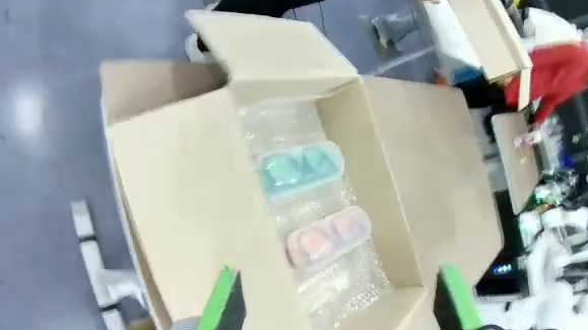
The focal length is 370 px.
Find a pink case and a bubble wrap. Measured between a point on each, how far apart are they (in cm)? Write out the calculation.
Pink case: pixel (315, 245), depth ≈ 54.1 cm
Bubble wrap: pixel (346, 285), depth ≈ 56.5 cm
Difference in the image plane ≈ 8.6 cm
Depth difference = 56.5 − 54.1 = 2.4 cm
Total distance = √(difference in the image plane² + depth difference²) = √(8.6² + 2.4²) = 8.9 cm
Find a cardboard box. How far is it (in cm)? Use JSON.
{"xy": [197, 217], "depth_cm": 33.3}
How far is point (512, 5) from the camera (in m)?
2.128
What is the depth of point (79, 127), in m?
1.073
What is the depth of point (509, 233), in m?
2.210
